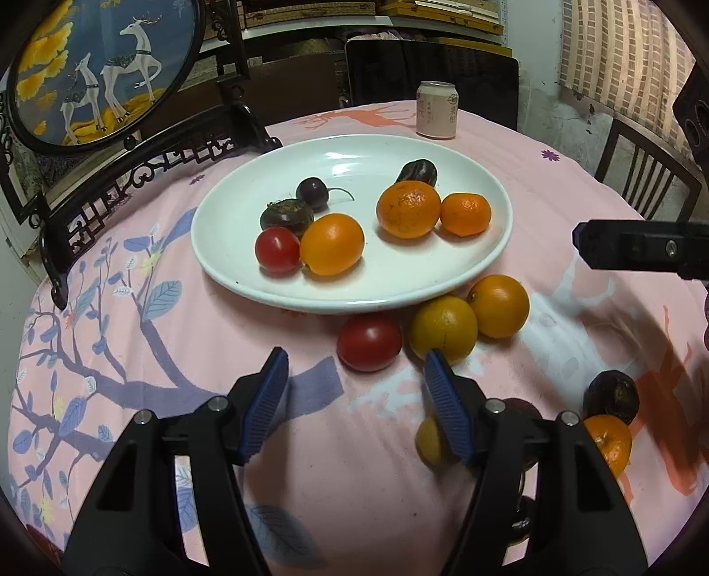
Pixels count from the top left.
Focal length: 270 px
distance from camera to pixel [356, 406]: 12.4 cm
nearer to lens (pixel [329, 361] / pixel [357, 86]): Pixel [329, 361]
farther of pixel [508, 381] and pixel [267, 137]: Pixel [267, 137]
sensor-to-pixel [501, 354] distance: 13.7 cm
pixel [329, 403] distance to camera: 12.6 cm
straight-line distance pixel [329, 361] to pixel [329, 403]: 2.4 cm
